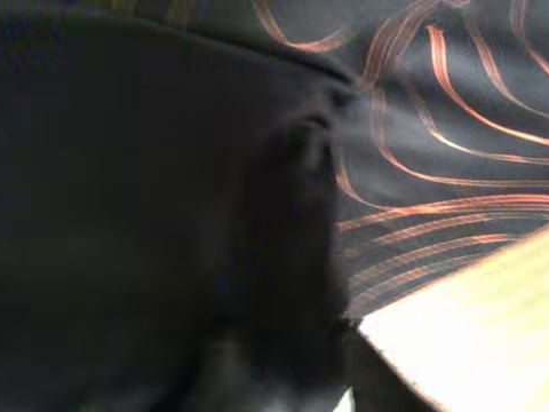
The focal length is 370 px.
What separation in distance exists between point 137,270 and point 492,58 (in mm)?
114

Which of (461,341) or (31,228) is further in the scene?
(461,341)

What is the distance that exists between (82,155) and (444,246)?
0.103 meters

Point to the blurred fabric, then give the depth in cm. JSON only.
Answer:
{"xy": [470, 126], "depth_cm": 10.6}

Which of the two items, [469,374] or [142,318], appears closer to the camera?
[142,318]

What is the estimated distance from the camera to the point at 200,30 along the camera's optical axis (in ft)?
0.295

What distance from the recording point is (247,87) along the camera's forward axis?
94 millimetres

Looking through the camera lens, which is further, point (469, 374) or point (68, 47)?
point (469, 374)

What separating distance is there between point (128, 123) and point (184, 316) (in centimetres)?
5.2

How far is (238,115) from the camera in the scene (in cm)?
9.4

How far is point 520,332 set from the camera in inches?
4.79

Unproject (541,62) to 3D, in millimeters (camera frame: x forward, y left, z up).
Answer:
(106, -79, 43)

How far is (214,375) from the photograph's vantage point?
0.065m

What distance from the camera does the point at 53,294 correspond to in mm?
94

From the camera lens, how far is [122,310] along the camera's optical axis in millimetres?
98

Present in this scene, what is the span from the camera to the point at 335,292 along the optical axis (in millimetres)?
108

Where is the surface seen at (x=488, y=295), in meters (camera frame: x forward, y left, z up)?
(0.117, -0.070, -0.029)
